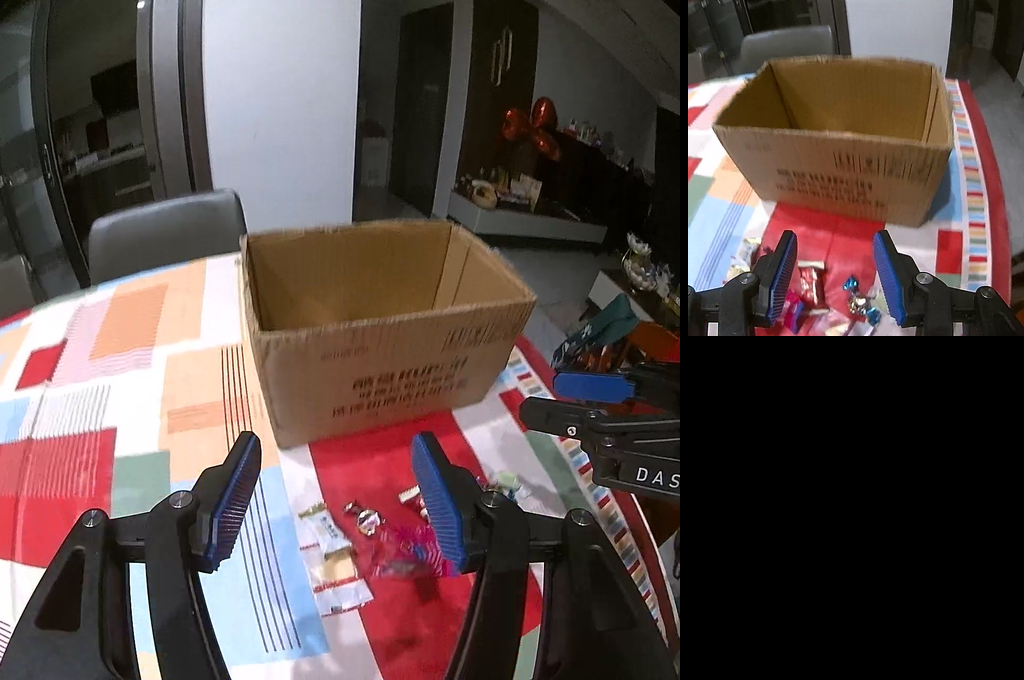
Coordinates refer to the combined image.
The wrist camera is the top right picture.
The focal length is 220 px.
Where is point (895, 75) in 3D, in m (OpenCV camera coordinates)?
(0.052, -0.117, 0.266)

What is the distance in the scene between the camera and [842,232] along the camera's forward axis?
0.28 meters

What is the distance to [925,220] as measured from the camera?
28.2 centimetres

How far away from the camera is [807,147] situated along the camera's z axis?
0.19 meters

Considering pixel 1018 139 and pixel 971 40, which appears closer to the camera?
pixel 1018 139

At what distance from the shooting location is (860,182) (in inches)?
8.33

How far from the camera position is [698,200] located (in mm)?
318

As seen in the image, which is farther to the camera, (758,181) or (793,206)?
(793,206)

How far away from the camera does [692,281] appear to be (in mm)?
225

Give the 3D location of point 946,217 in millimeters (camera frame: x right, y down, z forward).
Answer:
(125, 66, 282)

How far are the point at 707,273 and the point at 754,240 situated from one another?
9.0 cm

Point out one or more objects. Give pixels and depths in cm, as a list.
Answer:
- red packet (812, 283): 22.0 cm
- blue-gold candy (859, 301): 20.9 cm

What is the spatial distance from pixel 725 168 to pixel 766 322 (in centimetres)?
37.2

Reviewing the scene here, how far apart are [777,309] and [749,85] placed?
26.4 centimetres

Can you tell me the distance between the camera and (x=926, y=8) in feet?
3.10

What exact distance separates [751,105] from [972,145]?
0.36 m

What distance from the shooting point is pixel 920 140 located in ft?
1.12

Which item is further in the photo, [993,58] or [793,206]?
[993,58]
